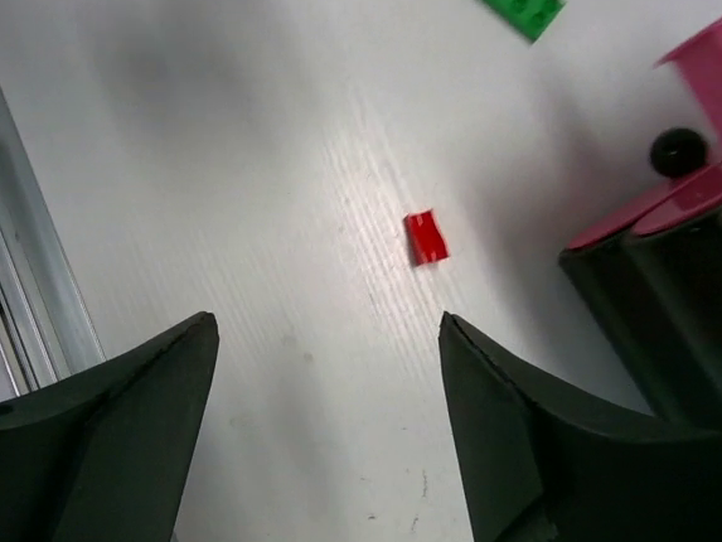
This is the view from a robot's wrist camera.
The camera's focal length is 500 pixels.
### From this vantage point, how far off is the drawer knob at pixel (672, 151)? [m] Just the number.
0.294

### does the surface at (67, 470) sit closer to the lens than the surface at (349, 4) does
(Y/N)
Y

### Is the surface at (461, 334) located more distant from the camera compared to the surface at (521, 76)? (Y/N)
N

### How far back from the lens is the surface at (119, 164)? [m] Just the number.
0.289

